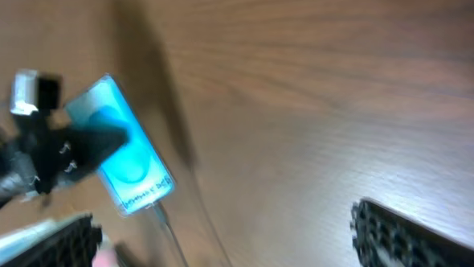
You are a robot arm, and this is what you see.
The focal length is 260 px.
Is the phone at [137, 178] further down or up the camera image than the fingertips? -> Up.
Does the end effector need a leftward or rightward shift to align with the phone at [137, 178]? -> Left.
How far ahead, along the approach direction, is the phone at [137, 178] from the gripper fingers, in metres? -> 0.177 metres.
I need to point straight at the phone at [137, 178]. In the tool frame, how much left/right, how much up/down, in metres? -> 0.089 metres to the left, 0.099 metres down.
